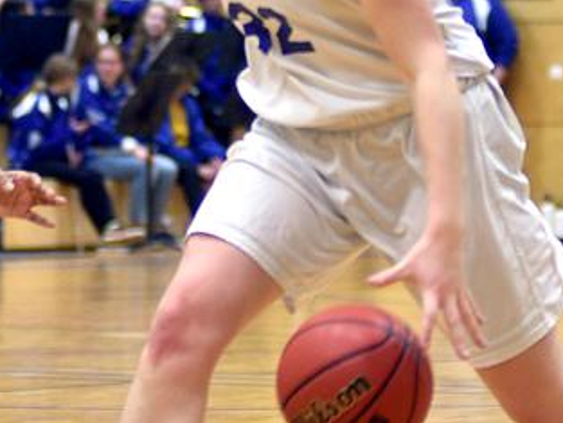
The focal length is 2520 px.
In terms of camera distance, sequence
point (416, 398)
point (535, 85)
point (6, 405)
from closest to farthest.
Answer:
point (416, 398), point (6, 405), point (535, 85)

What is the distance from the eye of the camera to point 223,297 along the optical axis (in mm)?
4102

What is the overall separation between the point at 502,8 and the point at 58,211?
432 centimetres

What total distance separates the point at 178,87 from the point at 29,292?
440 cm

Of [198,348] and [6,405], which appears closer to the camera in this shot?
[198,348]

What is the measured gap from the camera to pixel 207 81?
778 inches

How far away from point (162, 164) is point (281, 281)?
14.2 meters

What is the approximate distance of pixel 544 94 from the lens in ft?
67.3

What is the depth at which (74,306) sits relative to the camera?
41.1 ft

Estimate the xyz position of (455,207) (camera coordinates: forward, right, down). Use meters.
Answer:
(3.96, 0.27, -0.01)

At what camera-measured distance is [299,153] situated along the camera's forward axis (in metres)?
4.25

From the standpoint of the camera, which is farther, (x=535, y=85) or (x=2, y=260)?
(x=535, y=85)

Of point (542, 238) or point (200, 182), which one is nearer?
point (542, 238)

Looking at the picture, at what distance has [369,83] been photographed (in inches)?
165

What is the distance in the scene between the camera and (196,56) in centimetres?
1812

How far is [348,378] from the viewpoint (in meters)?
3.96

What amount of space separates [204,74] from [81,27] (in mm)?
1683

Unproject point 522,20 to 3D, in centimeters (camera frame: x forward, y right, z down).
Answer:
(2058, 195, -155)

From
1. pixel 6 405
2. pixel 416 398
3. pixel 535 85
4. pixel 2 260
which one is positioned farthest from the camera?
pixel 535 85

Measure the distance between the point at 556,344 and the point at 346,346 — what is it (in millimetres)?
512

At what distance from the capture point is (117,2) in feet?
65.0

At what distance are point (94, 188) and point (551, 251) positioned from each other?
13.7 metres

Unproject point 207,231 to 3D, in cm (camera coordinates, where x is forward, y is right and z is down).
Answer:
(417, -12, 3)
